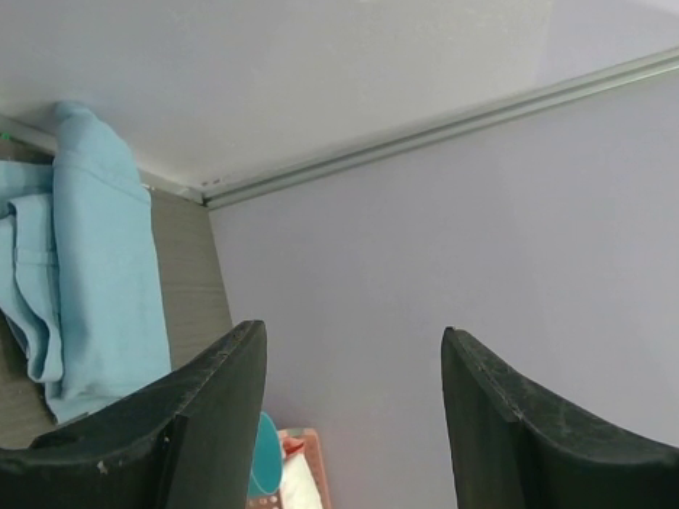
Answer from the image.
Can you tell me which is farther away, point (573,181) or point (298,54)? Of the pair point (573,181) and point (298,54), the one farther out is point (573,181).
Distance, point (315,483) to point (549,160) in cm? The 3D distance between point (315,483) and point (549,160) comes to 66.7 cm.
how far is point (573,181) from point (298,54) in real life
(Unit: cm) A string stretched from point (298,54) to point (573,181) would measure 53.2 cm.
